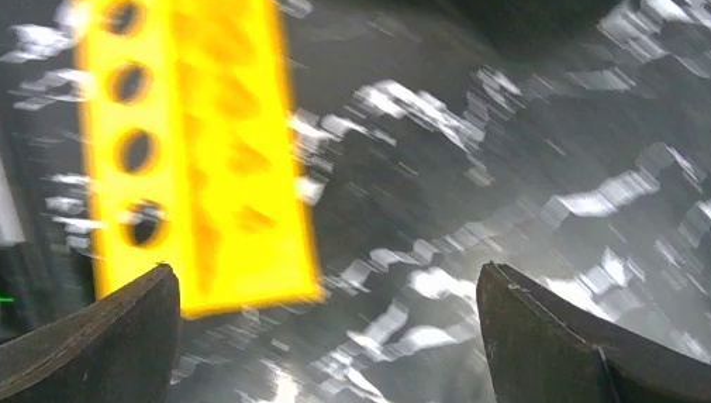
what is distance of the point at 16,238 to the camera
roughly 0.356 m
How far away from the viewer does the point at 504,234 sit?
roughly 0.331 m
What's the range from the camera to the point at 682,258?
roughly 0.322 m
